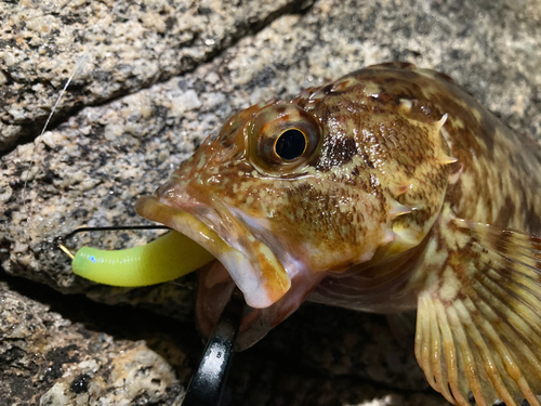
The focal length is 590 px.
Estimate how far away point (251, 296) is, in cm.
11.3
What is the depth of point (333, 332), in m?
0.163
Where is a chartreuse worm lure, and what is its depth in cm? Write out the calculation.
Location: (141, 261)
Edge pixels: (73, 269), (213, 257)
Size in pixels = √((213 - 73)² + (269 - 257)²) = 141 px
Physical size ≈ 3.2 cm
Depth = focal length · physical size / size in pixels = 590 · 3.2 / 141 = 13.4 cm
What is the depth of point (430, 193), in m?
0.125
